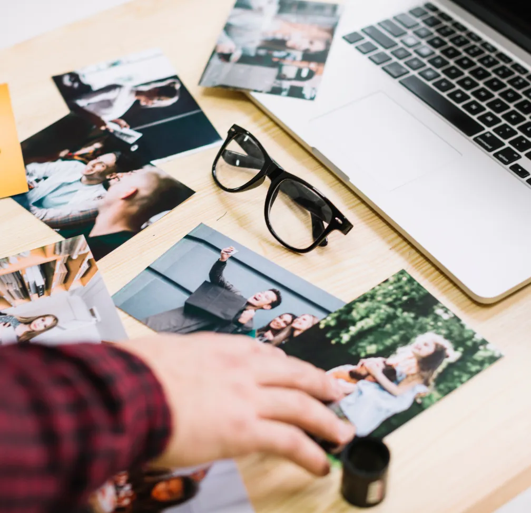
Q1. Which lies at the greater depth: the printed photograph at (222, 293) or the black film canister?
A1. printed photograph

Q2. need width of the black film canister
In cm, please.
A2. 3.0

Q3. How much distance separates the camera from the black eyeglasses (cm)?
A3. 78.5

Q4. Looking at this picture, how long is the printed photograph at (222, 293) (cm)?
A4. 17.2

Q5. Work out how long the laptop key at (442, 106) is. In cm, please.
A5. 8.7

